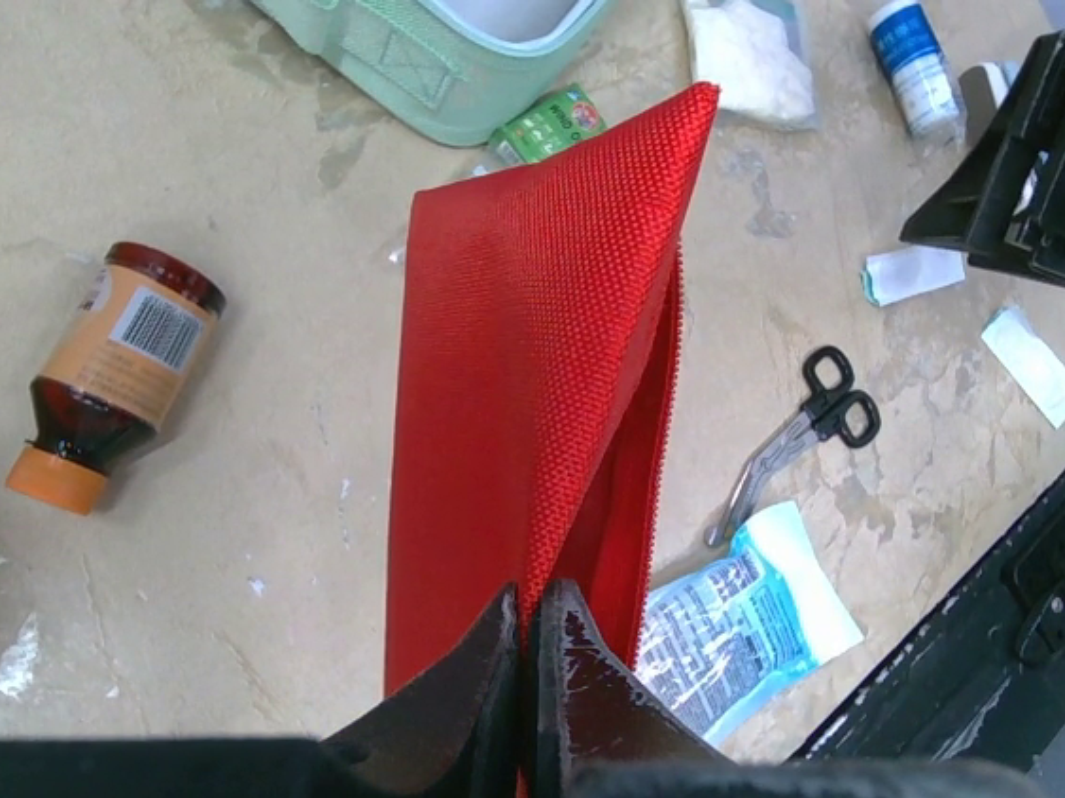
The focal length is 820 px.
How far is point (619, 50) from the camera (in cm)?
44.9
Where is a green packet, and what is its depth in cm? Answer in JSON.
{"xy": [558, 121], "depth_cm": 40.3}
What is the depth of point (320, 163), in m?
0.371
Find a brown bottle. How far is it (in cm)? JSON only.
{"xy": [108, 386], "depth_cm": 28.3}
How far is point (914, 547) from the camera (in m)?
0.485
